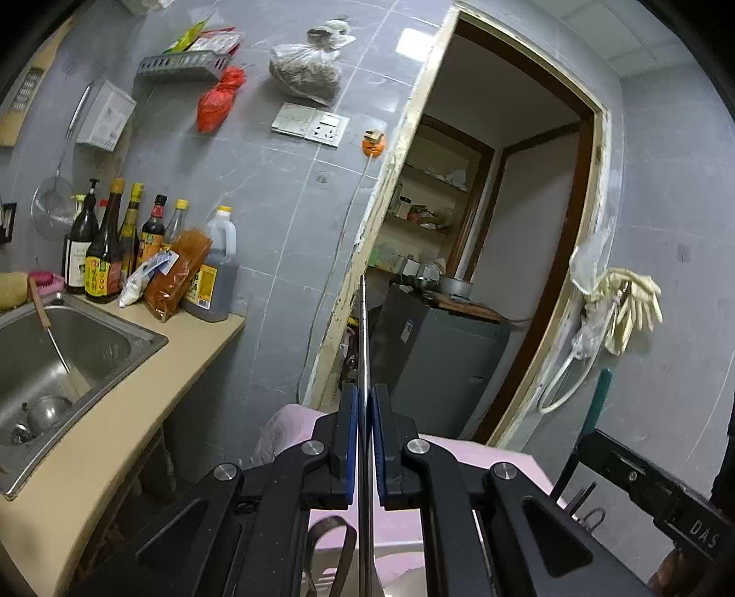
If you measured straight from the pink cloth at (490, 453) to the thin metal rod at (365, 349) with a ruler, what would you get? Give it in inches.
Roughly 17.0in.
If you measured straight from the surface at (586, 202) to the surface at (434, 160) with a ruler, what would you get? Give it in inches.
Roughly 53.6in.
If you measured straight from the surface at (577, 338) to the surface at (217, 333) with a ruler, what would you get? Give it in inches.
Roughly 36.8in.
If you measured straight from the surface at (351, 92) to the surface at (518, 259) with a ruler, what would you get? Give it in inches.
Roughly 46.7in.
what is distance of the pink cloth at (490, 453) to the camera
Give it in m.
I'd estimate 0.432m.
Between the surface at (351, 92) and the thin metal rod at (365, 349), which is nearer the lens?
It looks like the thin metal rod at (365, 349) is nearer.
